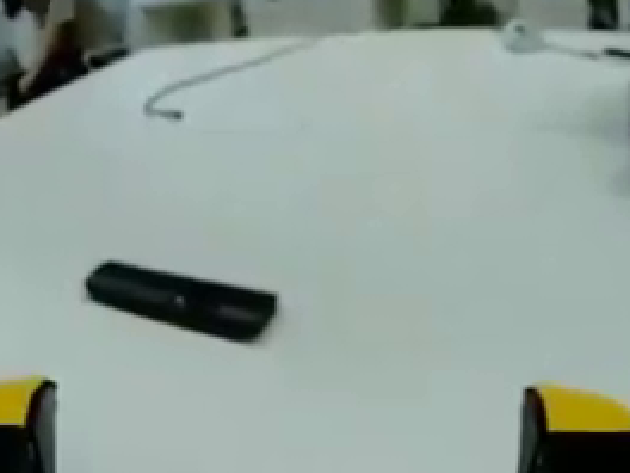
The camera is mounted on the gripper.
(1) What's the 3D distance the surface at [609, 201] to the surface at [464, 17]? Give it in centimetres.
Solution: 450.6 cm
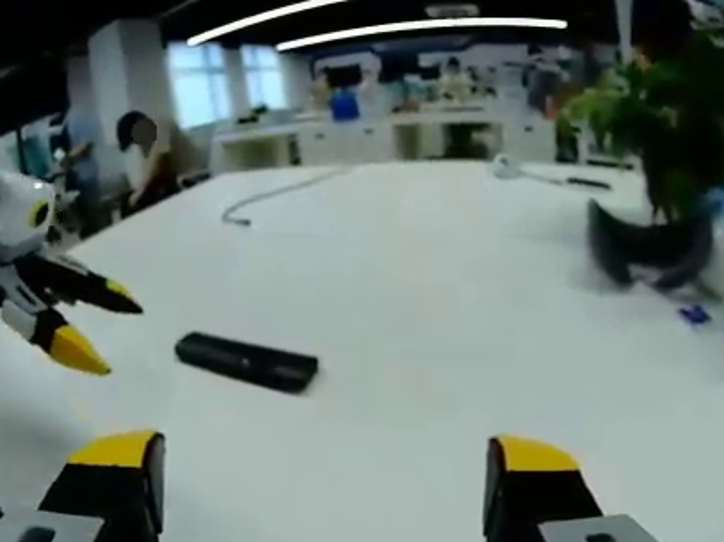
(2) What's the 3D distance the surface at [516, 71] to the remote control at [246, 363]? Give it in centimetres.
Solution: 566.8 cm
